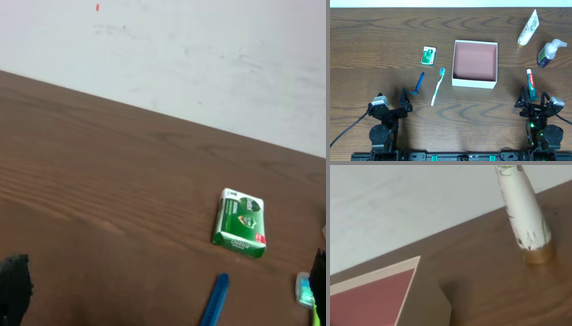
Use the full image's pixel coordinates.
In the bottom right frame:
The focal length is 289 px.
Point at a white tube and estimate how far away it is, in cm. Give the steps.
Position in the image: (516, 196)
Opposite edges: (501, 192), (530, 181)
Apparent span = sqrt((530 - 501)**2 + (192 - 181)**2) = 31 px
Physical span ~ 3.8 cm
Depth = focal length * physical span / apparent span = 289 * 3.8 / 31 = 35.4 cm
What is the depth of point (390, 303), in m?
0.400
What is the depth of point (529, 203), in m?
0.361
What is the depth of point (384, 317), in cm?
41.7
